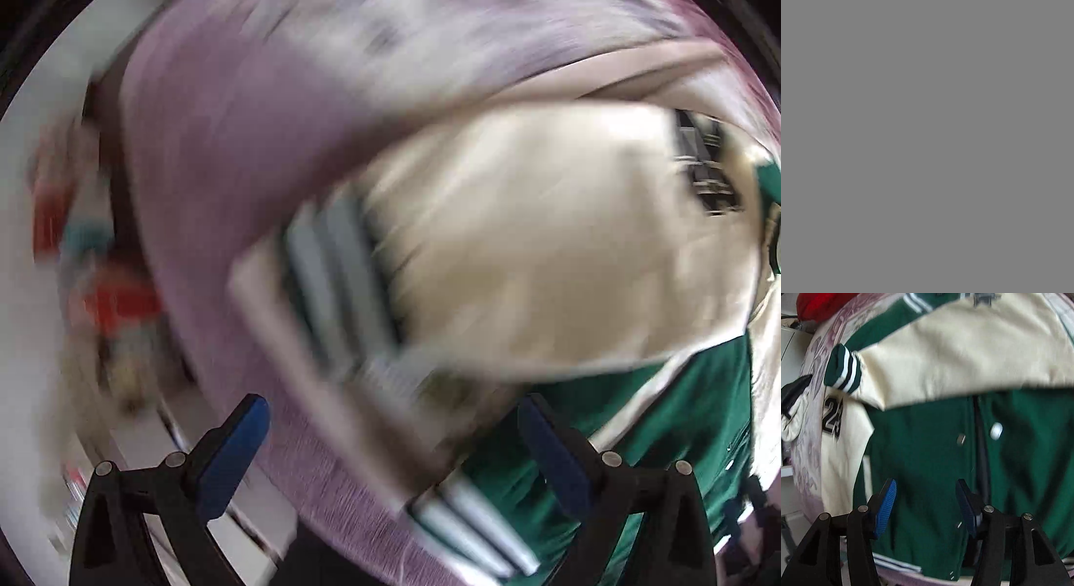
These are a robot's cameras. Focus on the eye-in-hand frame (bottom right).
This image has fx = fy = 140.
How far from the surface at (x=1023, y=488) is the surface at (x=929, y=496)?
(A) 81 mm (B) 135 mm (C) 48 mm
(B)
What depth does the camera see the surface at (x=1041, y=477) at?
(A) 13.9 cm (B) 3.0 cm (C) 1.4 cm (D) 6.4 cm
(A)
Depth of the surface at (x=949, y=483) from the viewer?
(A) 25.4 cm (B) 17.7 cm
(B)
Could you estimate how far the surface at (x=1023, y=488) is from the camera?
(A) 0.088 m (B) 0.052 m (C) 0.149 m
(C)
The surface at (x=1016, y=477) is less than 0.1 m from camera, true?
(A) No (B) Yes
(A)
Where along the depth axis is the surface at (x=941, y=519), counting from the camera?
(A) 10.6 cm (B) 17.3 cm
(B)
